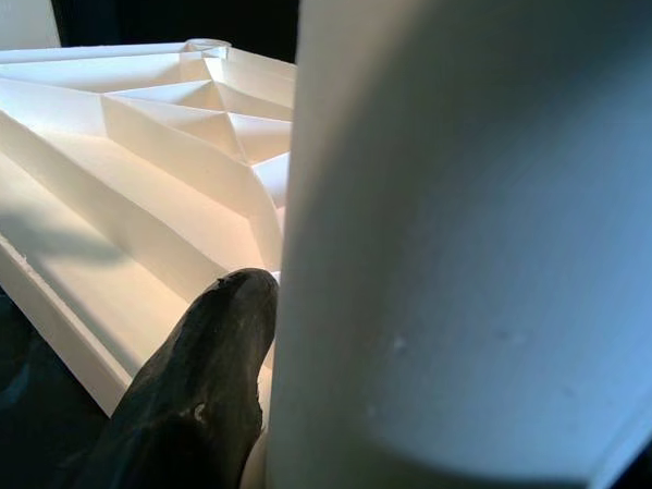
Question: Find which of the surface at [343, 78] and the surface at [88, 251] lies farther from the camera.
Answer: the surface at [88, 251]

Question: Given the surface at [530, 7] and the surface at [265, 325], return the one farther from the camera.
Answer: the surface at [265, 325]

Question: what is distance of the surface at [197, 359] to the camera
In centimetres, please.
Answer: roughly 6.4 cm

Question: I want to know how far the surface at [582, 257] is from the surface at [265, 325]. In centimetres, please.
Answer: roughly 5.3 cm

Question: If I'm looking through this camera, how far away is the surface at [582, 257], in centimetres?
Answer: roughly 5.2 cm

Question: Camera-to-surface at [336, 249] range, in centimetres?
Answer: roughly 5.9 cm

